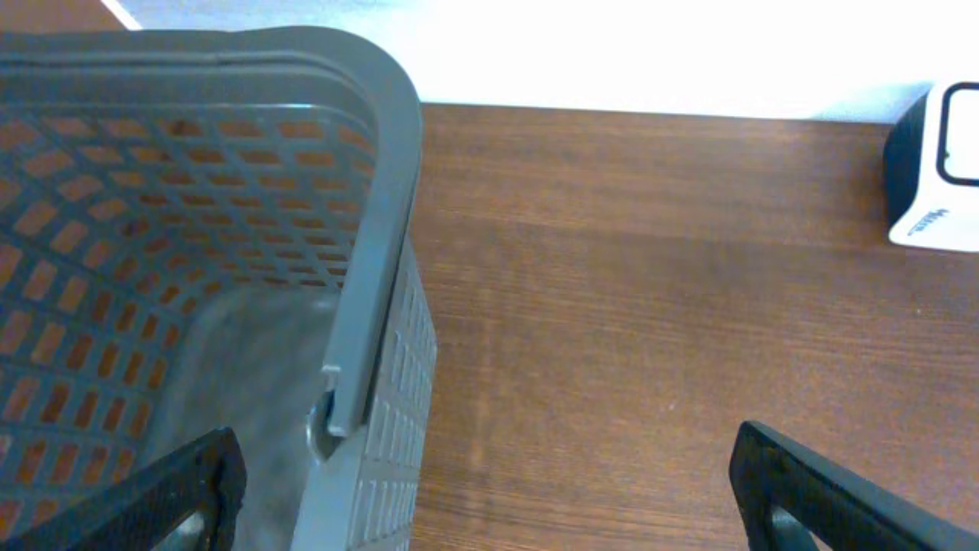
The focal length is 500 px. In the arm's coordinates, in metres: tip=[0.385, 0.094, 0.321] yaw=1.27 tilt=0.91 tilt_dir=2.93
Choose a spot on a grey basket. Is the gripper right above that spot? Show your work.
Grey basket: pixel (211, 150)
Spot straight below the gripper: (536, 499)
Offset right in the picture ≈ -0.203 m
Offset up in the picture ≈ 0.205 m
Picture right, in the arm's axes = (cos(yaw), sin(yaw)) = (cos(1.27), sin(1.27)) = (0.296, 0.955)
Picture up, in the arm's axes = (-sin(yaw), cos(yaw)) = (-0.955, 0.296)
Move = offset right · picture right + offset up · picture up = -0.203 · (0.296, 0.955) + 0.205 · (-0.955, 0.296) = (-0.256, -0.133) m
Goal = tip + move = (0.385, 0.094) + (-0.256, -0.133) = (0.129, -0.039) m
Distance to move = √((-0.256)² + (-0.133)²) = 0.288 m
Lined up (within 0.02 m)? 0.288 ≥ 0.02, so no
